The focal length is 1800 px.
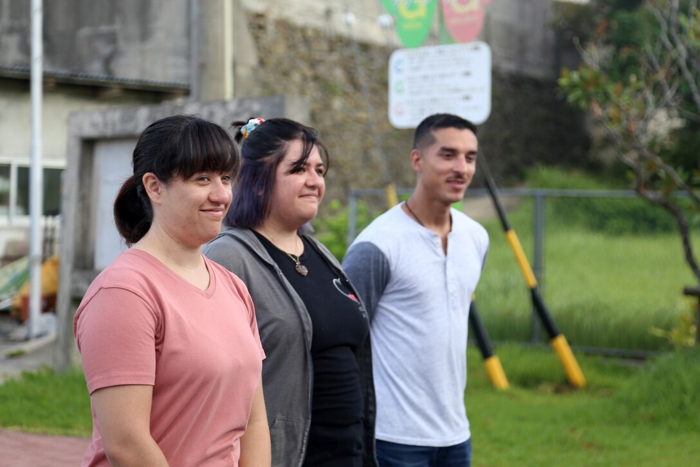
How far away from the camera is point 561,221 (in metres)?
21.8

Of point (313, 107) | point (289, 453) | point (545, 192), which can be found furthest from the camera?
point (313, 107)

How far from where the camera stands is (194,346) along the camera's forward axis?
4199mm

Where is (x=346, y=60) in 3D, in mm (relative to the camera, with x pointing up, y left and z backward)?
(3068, 63, -32031)

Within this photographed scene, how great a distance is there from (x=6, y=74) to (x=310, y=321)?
18.6 metres

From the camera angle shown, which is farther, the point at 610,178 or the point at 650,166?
the point at 610,178

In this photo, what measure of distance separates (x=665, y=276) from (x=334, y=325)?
13205 millimetres

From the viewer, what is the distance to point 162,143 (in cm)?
447

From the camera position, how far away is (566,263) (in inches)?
786

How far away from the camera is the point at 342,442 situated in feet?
18.8

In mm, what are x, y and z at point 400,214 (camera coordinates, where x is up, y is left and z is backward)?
(77, -208, -7410)

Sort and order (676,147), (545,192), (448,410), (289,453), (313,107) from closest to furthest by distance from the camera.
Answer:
(289,453), (448,410), (545,192), (313,107), (676,147)

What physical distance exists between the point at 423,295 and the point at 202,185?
2616 mm

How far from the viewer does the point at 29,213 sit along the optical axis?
2237cm

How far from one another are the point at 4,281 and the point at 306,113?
12.3 metres

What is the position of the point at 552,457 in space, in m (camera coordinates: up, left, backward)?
(-1.44, -1.30, -11.59)

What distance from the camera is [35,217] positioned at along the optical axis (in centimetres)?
2241

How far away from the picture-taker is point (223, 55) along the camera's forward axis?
25.4m

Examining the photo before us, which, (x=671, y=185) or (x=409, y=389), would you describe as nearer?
(x=409, y=389)

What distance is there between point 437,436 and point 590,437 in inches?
233

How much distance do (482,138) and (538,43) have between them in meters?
4.46

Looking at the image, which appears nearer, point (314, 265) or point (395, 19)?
point (314, 265)

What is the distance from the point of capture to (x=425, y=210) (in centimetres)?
743
